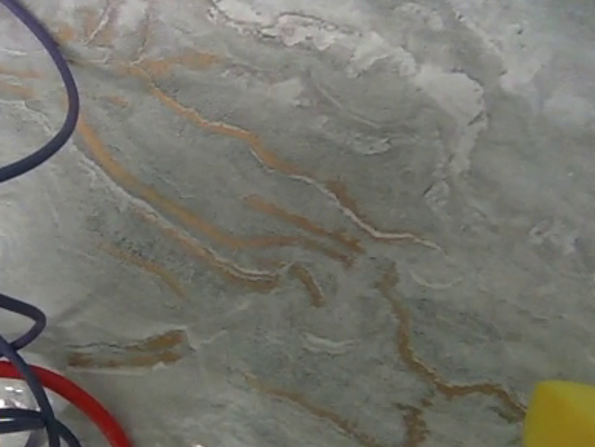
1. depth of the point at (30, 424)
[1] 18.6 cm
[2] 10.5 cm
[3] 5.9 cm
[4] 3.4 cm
2
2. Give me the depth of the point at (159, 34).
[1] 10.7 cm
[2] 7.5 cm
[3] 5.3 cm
1
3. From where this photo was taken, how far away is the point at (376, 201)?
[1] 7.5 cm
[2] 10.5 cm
2
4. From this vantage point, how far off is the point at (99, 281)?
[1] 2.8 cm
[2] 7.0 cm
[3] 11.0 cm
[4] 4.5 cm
3
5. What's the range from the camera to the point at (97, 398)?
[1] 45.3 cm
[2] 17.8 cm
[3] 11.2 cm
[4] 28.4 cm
3
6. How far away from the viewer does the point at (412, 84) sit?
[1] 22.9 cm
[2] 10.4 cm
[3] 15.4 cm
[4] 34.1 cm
2
